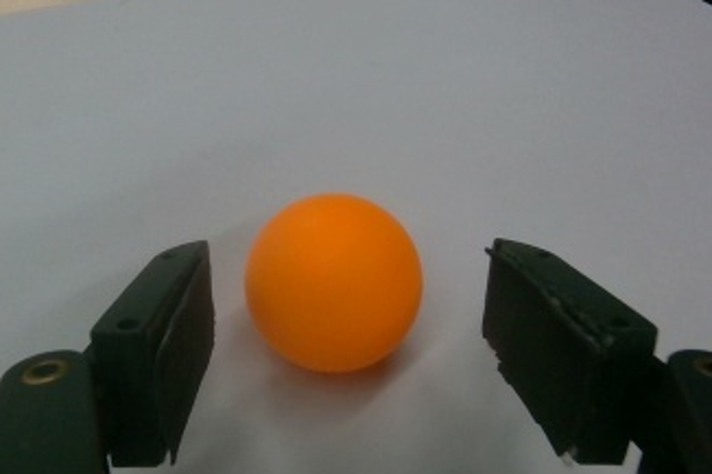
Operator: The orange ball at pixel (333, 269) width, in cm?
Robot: 3.7 centimeters.
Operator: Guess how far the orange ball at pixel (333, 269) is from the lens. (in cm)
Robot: 9.2 centimeters.
